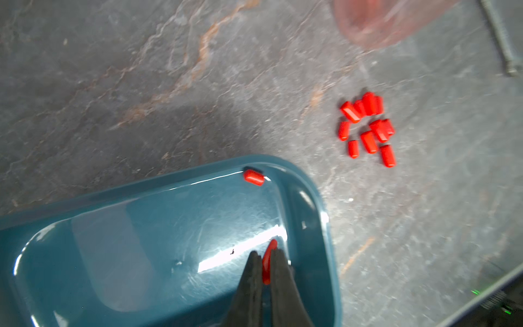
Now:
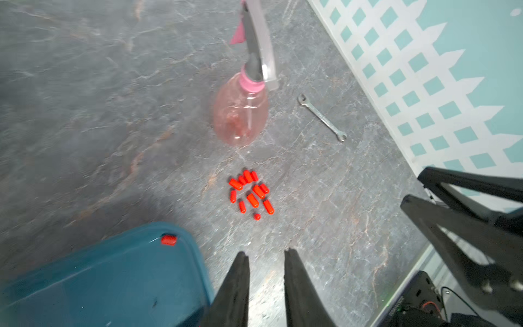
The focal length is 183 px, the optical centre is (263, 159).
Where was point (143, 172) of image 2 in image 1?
[217, 63]
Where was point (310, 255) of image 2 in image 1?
[418, 228]
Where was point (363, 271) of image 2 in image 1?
[471, 257]
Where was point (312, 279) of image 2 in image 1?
[412, 255]
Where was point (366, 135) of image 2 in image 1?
out of view
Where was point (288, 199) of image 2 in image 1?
[411, 149]
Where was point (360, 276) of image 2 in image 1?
[466, 262]
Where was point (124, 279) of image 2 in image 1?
[195, 216]
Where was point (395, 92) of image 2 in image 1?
out of view
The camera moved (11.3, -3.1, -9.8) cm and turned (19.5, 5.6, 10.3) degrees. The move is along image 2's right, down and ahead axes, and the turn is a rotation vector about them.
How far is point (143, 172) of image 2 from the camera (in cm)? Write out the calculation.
Match in image 1: (217, 63)
Lens distortion: small, but non-square pixels can throw off triangulation
Estimated depth ~ 27.0 cm
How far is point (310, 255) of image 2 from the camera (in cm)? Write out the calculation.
Match in image 1: (418, 228)
Lens distortion: small, but non-square pixels can throw off triangulation
Estimated depth ~ 31.2 cm
